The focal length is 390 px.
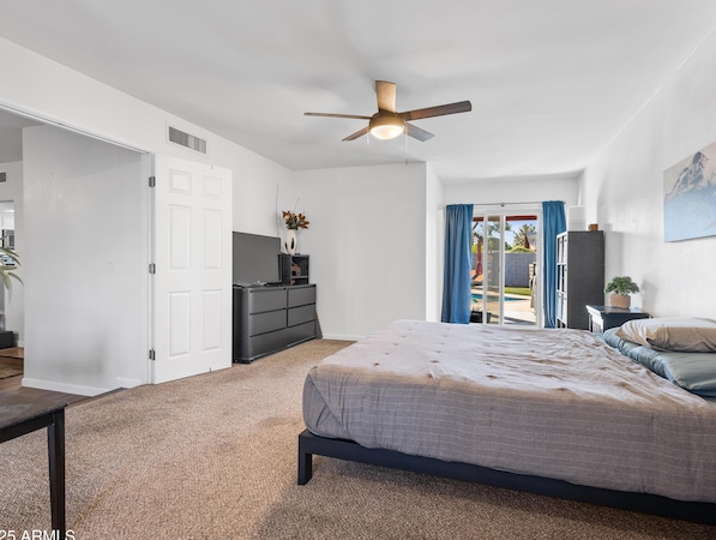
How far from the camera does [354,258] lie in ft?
19.2

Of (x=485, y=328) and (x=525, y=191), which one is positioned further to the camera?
(x=525, y=191)

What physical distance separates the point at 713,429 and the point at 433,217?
4991 mm

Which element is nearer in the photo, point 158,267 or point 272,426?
point 272,426

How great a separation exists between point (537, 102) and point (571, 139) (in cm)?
138

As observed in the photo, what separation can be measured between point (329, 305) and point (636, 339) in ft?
14.1

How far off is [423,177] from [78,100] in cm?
398

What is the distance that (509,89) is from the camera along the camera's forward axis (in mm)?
3270

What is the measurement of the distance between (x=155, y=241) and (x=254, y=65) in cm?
183

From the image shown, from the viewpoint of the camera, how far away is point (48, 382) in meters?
3.96

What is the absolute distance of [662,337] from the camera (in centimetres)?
199

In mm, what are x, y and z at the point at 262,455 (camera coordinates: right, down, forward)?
(-558, 1080, 2248)

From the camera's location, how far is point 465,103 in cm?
273

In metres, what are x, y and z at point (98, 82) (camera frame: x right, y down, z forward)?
(-2.09, -1.51, 3.16)

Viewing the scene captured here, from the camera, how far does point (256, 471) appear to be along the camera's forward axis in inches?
81.7

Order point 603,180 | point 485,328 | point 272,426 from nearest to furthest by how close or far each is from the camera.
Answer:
point 272,426, point 485,328, point 603,180

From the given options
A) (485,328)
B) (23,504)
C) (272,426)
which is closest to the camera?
(23,504)

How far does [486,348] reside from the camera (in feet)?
8.21

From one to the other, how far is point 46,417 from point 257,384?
88.5 inches

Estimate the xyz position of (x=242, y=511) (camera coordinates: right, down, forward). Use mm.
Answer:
(-513, 1078, 1720)

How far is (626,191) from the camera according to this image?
156 inches

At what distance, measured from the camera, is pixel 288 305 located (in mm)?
5186

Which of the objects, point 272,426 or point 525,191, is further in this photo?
point 525,191
